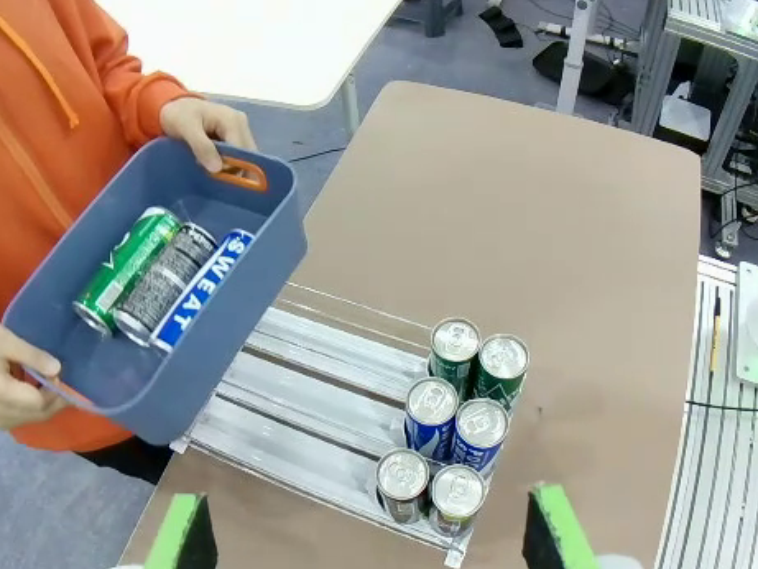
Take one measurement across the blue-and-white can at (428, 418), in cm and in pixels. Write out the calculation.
Real span ≈ 4.8 cm
Endpoints: (406, 415), (455, 422)
Span in pixels = √((455 - 406)² + (422 - 415)²) = 49 px
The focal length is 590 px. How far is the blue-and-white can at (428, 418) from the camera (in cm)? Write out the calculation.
Distance from the camera = focal length · real span / span in pixels = 590 · 4.8 / 49 = 57.8 cm
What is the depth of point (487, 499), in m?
0.653
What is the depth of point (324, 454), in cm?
68.8
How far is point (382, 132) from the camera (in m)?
0.991
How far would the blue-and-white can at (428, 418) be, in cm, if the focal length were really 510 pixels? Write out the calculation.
Distance from the camera = focal length · real span / span in pixels = 510 · 4.8 / 49 = 50.0 cm
